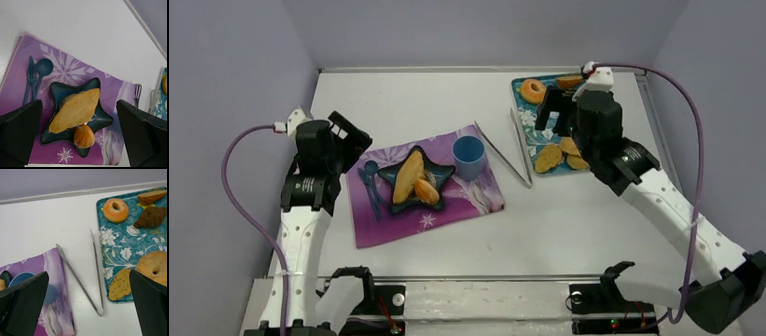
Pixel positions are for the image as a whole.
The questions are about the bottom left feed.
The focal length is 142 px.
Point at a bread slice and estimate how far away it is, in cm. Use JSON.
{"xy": [120, 284], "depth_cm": 39.2}
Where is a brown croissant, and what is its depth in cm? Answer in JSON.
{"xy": [152, 216], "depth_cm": 42.4}
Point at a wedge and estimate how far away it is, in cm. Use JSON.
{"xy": [152, 195], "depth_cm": 46.5}
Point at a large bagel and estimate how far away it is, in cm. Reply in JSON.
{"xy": [158, 268], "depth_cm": 36.2}
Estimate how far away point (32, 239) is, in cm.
53.3
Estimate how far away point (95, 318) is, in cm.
39.7
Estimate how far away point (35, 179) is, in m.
0.558
